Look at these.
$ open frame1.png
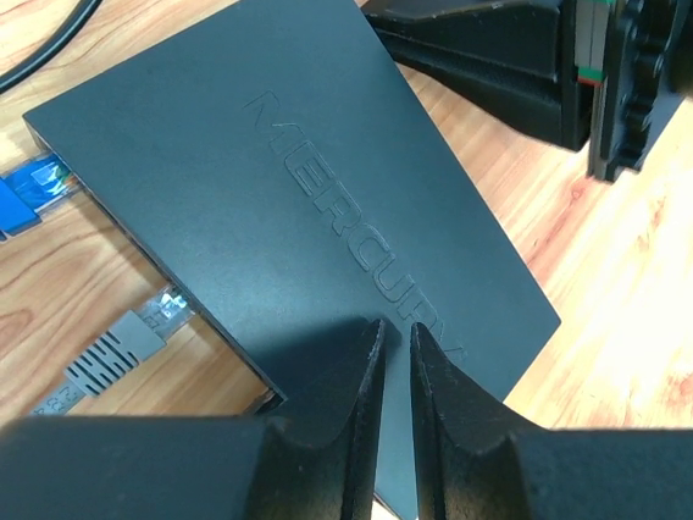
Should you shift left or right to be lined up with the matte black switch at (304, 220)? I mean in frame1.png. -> Left.
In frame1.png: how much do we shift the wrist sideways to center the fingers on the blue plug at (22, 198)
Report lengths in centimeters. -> Left: 9.2 centimeters.
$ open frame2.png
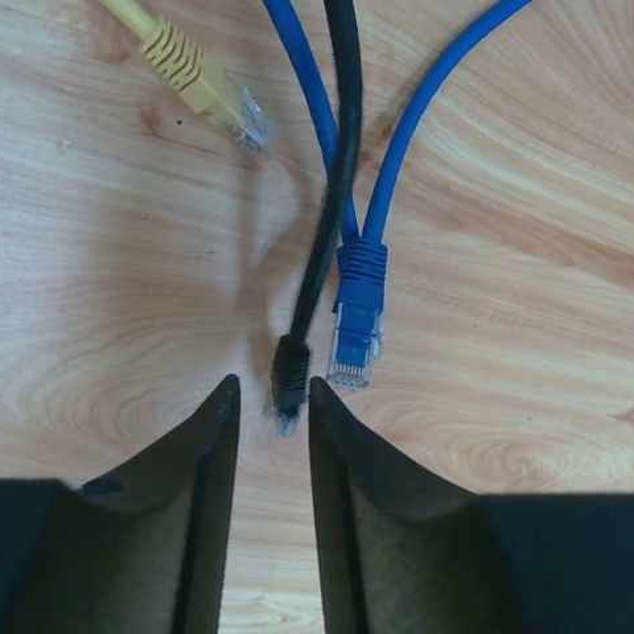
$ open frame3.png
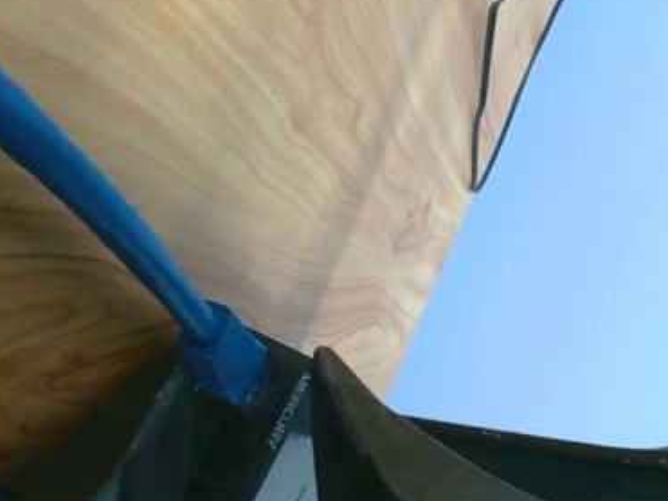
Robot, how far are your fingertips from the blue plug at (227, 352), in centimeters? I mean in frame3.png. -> 1.8 centimeters.
